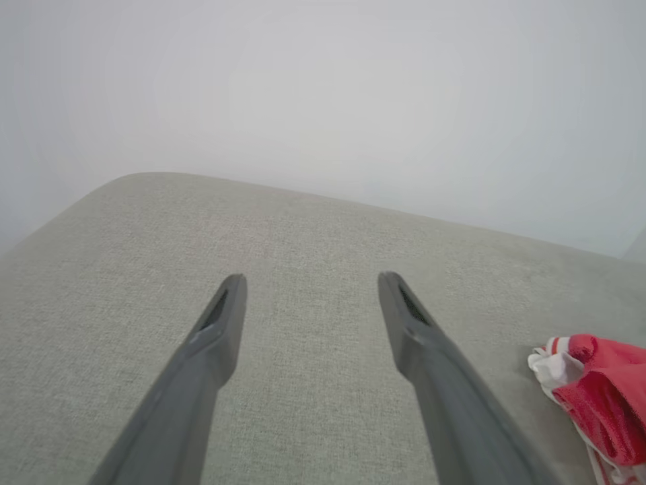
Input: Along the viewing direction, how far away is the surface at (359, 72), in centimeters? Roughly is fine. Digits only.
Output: 56
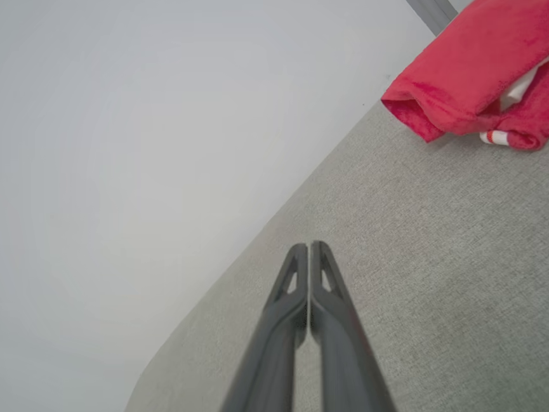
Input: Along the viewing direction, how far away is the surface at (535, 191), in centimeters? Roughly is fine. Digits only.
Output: 17
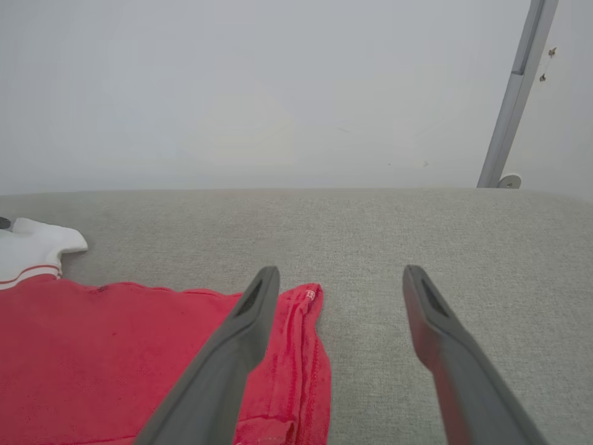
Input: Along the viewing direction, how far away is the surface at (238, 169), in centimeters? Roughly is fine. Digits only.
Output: 60
